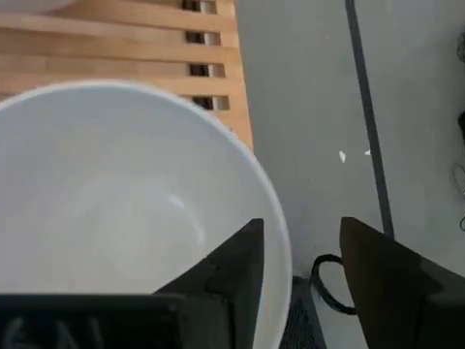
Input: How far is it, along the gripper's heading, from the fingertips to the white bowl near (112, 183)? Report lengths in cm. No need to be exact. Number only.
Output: 6
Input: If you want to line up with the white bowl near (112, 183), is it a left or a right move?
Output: left
